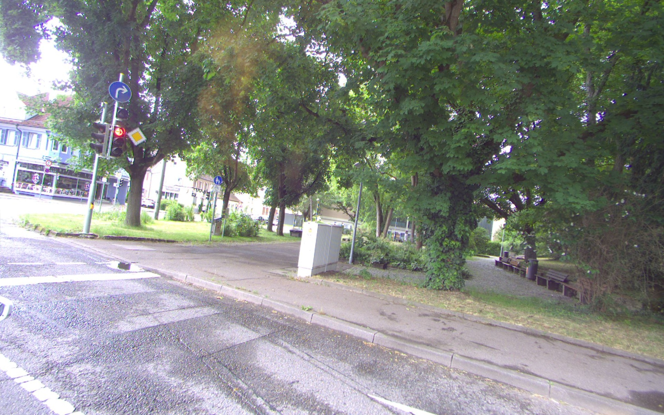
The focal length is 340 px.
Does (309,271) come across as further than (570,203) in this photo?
Yes

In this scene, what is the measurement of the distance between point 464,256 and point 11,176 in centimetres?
4780

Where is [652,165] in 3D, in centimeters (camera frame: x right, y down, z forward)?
(876, -137, 939)

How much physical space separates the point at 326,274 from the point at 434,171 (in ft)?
12.4

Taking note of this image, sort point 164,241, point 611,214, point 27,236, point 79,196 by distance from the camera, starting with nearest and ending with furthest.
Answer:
point 611,214 → point 27,236 → point 164,241 → point 79,196

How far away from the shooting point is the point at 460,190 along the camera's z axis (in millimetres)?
8423

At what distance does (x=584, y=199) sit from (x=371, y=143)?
5.49 metres

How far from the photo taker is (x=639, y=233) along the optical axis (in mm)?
7337

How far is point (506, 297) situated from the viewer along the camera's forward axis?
974cm

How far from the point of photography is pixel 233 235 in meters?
20.3

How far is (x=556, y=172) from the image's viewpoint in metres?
6.32

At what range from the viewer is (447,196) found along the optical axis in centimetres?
817

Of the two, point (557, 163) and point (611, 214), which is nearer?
point (557, 163)

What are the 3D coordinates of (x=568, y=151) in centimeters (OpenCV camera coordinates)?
(440, -117, 638)

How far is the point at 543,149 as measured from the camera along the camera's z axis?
545cm

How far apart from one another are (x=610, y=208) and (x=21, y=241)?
1352 centimetres

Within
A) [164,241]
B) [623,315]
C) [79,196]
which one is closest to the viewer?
[623,315]

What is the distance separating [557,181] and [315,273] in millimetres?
5479

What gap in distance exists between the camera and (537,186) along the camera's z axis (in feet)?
22.4

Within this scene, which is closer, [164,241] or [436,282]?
[436,282]

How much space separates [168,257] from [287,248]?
8996mm

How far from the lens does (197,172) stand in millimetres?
26146

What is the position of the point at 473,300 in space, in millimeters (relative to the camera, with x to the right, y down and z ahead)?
(3179, 1816, 7756)
